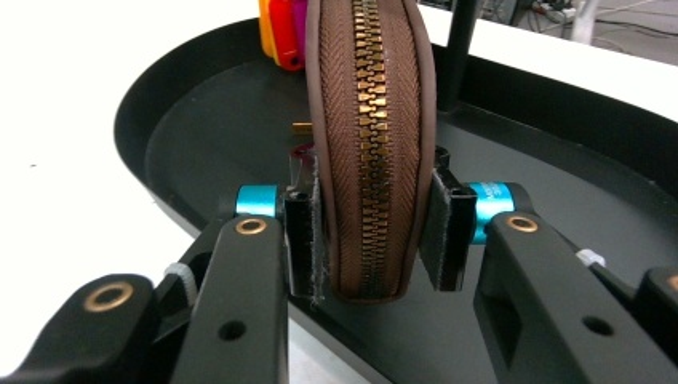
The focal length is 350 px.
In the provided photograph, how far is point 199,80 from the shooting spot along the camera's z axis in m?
0.227

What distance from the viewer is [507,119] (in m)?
0.190

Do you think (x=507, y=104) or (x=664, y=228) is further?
(x=507, y=104)

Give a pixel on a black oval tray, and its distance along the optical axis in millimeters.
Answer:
(200, 112), 214 millimeters

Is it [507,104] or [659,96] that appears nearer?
[507,104]

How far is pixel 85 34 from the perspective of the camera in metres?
0.298

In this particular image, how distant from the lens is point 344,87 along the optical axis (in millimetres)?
82

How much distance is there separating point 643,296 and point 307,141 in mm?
158

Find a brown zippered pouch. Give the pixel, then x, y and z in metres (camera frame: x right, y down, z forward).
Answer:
[371, 120], at (0.008, -0.017, 0.082)

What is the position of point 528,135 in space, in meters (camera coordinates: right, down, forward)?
(0.100, -0.030, 0.182)

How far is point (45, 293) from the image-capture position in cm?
14.8

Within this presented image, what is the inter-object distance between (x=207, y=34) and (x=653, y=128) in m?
0.240

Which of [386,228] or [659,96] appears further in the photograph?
[659,96]

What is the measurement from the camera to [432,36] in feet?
0.890

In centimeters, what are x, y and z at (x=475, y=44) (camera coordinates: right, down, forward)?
(10.6, -11.4, 26.7)

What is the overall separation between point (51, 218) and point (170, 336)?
6.51 inches

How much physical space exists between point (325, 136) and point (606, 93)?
21.9 centimetres

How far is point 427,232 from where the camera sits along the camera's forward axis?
95 millimetres

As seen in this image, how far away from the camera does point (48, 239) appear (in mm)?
165
